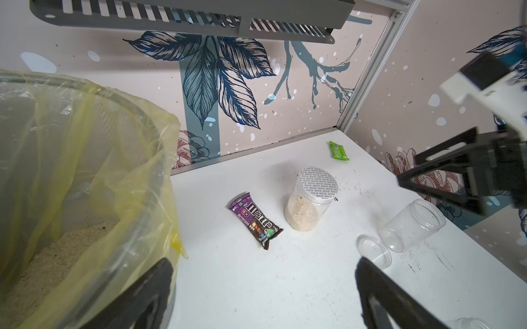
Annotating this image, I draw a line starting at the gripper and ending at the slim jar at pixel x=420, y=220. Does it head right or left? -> right
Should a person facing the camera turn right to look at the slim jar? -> no
